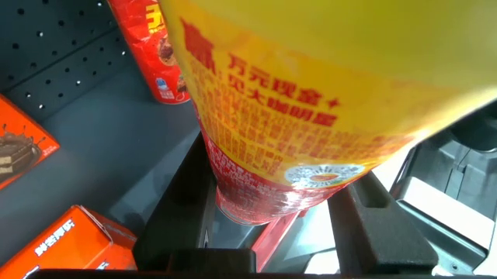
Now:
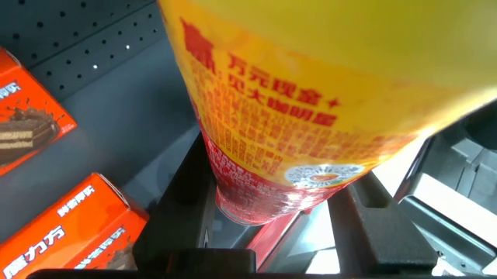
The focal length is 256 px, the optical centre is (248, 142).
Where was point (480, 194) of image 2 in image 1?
[468, 194]
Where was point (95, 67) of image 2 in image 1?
[78, 82]
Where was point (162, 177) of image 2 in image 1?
[150, 198]
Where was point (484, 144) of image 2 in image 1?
[470, 145]
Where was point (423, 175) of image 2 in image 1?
[412, 179]
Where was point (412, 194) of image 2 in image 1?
[402, 198]
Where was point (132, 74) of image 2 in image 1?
[116, 90]
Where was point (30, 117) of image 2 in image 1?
[8, 142]
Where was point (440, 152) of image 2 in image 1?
[428, 155]
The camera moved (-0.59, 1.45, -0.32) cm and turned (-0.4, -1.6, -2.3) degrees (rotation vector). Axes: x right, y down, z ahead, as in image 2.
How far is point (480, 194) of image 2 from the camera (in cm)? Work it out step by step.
Match in image 1: (468, 194)
Lens distortion: small
Corrected for the turn = (468, 194) rotated by (0.4, 1.6, 2.3) degrees = (478, 203)
Shift in y = 203 - 194 = 9 px, too small to triangulate
Depth by eye ~ 39.8 cm
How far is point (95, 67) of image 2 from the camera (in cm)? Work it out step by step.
Match in image 1: (78, 82)
Lens distortion: small
Corrected for the turn = (78, 82) rotated by (0.4, 1.6, 2.3) degrees = (90, 75)
Shift in y = 75 - 67 = 8 px, too small to triangulate
Depth by eye ~ 32.6 cm
